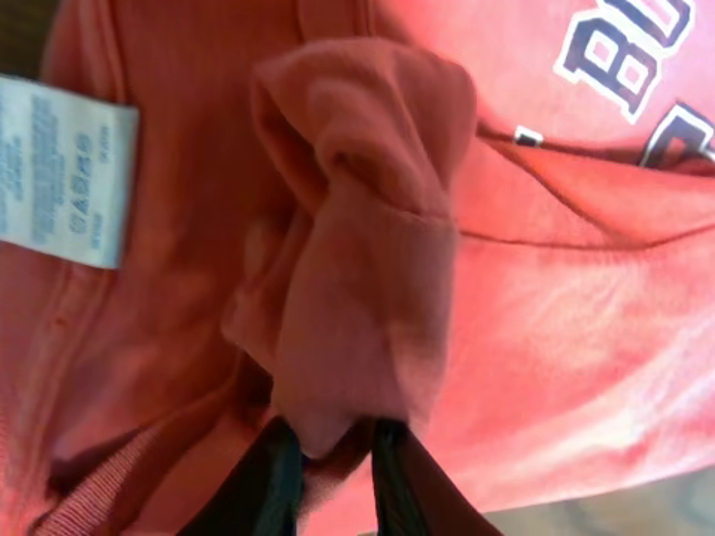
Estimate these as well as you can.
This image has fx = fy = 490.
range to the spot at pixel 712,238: 7.4 inches
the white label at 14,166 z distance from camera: 3.5 inches
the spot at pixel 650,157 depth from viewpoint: 7.1 inches
